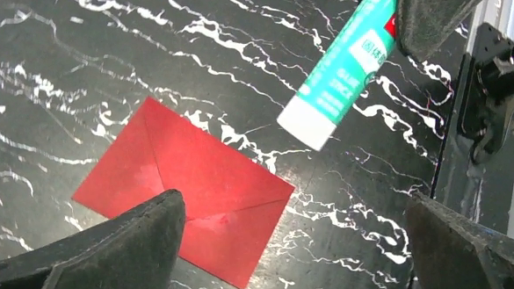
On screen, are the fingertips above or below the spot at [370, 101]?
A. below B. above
A
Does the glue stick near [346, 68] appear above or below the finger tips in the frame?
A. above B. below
A
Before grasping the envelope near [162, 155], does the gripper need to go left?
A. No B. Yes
B
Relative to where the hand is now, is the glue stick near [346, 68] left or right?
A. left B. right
B
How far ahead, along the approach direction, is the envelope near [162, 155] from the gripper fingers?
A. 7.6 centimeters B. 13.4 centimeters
B
